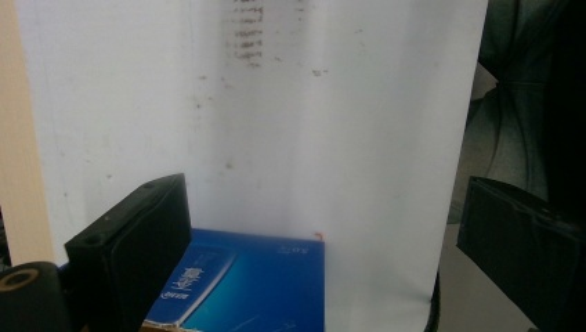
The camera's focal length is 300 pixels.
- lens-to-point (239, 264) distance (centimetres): 30
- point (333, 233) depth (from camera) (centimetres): 36
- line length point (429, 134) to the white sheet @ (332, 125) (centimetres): 11
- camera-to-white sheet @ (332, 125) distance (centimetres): 33
